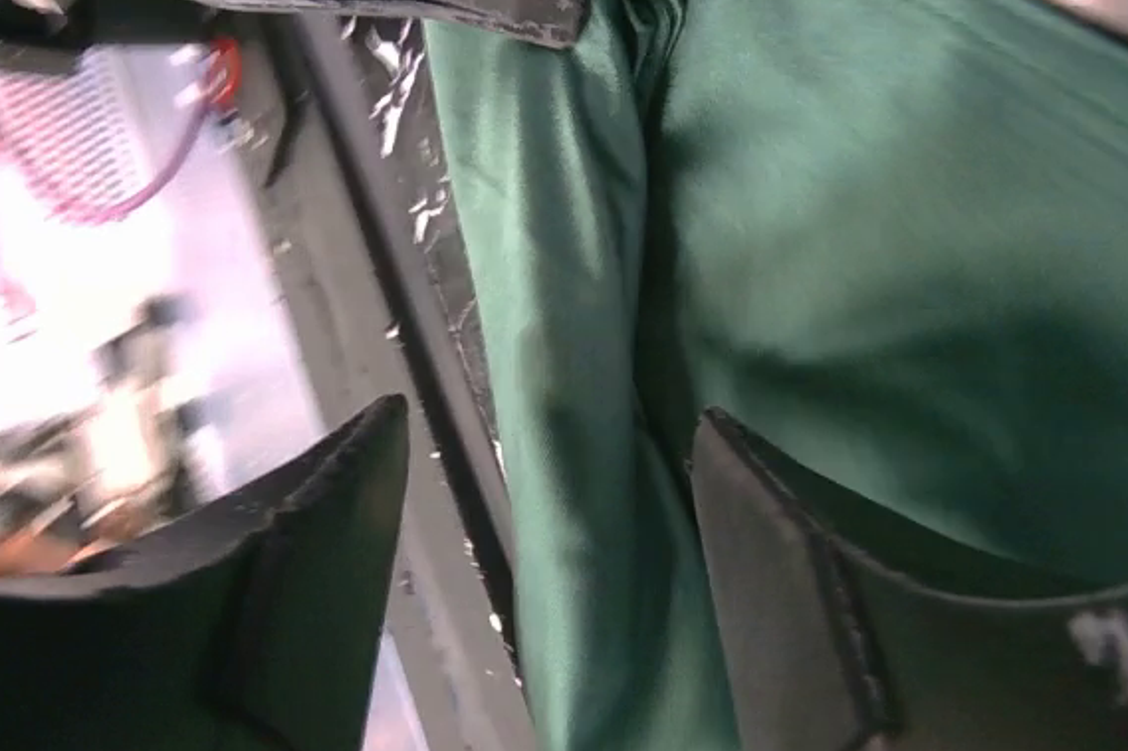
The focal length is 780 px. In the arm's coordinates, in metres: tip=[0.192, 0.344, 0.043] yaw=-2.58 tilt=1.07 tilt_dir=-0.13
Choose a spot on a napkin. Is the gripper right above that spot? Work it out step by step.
Napkin: at (879, 191)
Going straight down, the gripper lands at: (576, 408)
Gap right in the picture ≈ 0.042 m
Gap up in the picture ≈ 0.044 m
Picture right, in the arm's axes = (cos(yaw), sin(yaw)) = (cos(-2.58), sin(-2.58)) = (-0.846, -0.533)
Picture up, in the arm's axes = (-sin(yaw), cos(yaw)) = (0.533, -0.846)
Move = gap right · picture right + gap up · picture up = 0.042 · (-0.846, -0.533) + 0.044 · (0.533, -0.846) = (-0.012, -0.060) m
New position = tip + move = (0.192, 0.344) + (-0.012, -0.060) = (0.180, 0.284) m
Distance to move = √((-0.012)² + (-0.060)²) = 0.061 m
Lined up (within 0.02 m)? 0.061 ≥ 0.02, so no
